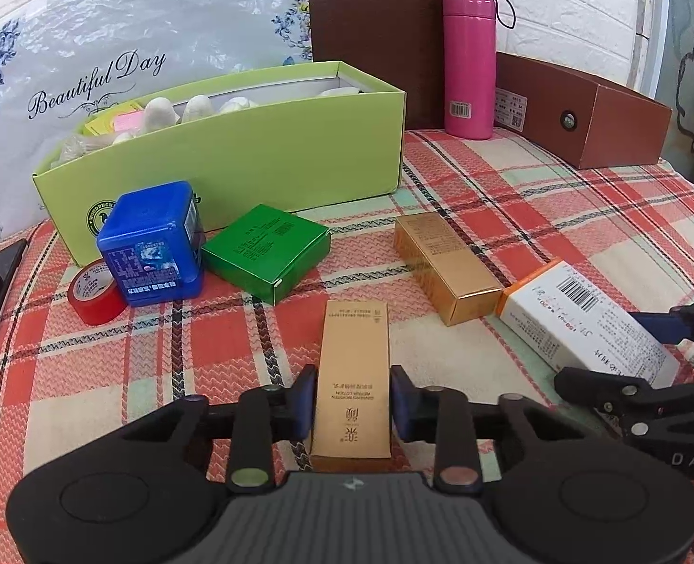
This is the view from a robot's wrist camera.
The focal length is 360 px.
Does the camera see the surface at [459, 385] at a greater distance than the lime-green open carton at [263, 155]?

no

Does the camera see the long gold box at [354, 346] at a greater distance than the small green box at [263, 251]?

no

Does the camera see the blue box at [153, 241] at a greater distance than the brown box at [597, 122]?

no

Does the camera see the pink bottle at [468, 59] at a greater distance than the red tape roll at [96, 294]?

yes

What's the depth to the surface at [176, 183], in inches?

It's 7.8 in away.

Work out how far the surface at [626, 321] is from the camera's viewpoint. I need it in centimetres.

The surface at [626, 321] sits about 16.2 cm away.

